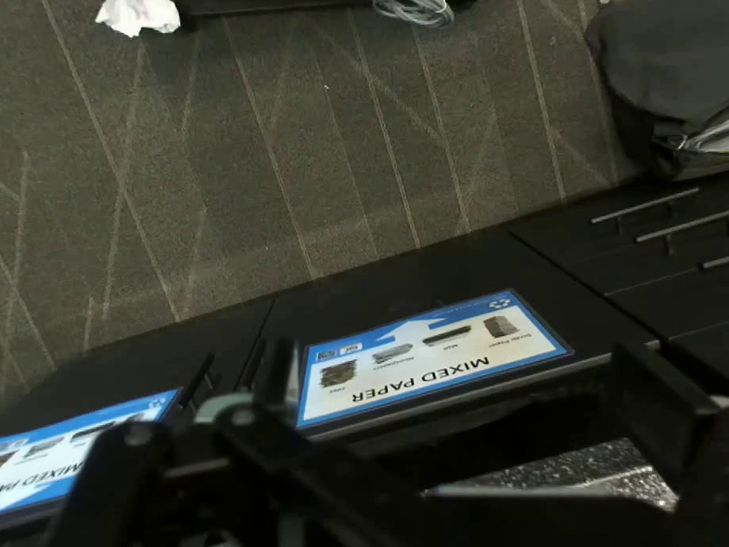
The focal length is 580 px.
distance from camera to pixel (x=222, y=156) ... 116 cm
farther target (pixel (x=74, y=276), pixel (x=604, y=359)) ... pixel (x=74, y=276)
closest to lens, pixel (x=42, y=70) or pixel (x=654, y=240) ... pixel (x=654, y=240)
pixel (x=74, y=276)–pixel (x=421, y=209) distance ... 75 cm
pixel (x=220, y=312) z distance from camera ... 123 cm
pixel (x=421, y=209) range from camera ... 119 cm
